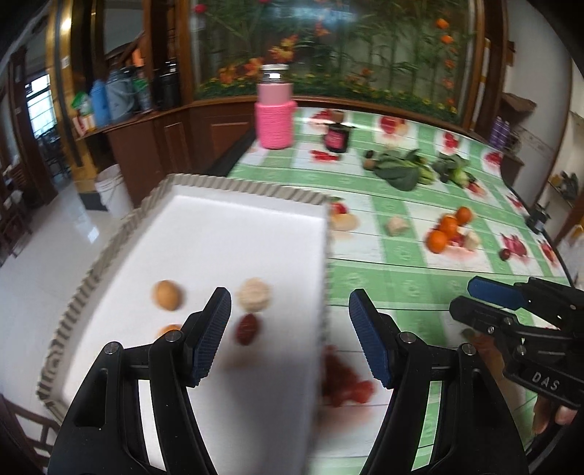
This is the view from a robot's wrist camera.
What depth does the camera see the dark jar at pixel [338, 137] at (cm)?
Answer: 43.4 centimeters
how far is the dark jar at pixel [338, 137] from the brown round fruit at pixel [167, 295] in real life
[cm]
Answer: 42.6 centimeters
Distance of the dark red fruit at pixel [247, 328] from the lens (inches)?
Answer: 6.6 inches
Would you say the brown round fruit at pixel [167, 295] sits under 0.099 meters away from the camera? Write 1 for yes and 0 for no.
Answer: 0
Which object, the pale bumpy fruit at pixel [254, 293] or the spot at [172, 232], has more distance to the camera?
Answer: The spot at [172, 232]
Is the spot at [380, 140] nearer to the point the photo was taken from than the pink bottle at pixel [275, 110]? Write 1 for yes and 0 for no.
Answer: 0
